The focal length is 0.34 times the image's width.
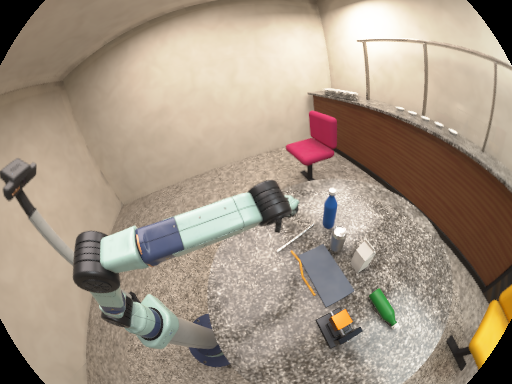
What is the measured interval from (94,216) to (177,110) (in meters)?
2.293

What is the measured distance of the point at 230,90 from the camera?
2.431m

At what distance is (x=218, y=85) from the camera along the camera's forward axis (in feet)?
7.644

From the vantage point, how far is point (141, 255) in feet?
0.724

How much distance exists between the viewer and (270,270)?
2.216ft

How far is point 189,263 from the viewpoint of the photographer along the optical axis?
5.326 feet

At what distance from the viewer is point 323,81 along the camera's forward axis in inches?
106.03

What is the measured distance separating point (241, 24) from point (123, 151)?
9.627ft

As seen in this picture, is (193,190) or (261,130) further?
(261,130)

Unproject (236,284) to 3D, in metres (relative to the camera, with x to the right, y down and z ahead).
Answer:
(-0.082, 0.390, 0.651)

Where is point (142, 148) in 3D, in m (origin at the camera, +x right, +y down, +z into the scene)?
(-1.984, -0.760, 2.488)

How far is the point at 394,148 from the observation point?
150.9 cm

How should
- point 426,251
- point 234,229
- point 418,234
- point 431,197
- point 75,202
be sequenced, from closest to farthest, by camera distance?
1. point 234,229
2. point 426,251
3. point 418,234
4. point 431,197
5. point 75,202

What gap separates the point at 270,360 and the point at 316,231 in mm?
601

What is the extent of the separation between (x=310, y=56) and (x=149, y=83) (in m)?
2.802

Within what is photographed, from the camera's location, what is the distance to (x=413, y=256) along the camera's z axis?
50.8cm

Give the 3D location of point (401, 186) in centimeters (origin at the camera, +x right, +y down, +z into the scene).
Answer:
(176.9, -6.7, 156.6)

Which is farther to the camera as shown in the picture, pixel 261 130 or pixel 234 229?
pixel 261 130

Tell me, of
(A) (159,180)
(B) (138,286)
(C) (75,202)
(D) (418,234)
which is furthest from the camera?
(A) (159,180)

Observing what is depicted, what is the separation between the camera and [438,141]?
35.28 inches

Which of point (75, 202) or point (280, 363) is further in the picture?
point (75, 202)

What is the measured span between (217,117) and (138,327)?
285.0 centimetres

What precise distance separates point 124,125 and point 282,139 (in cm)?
292.7
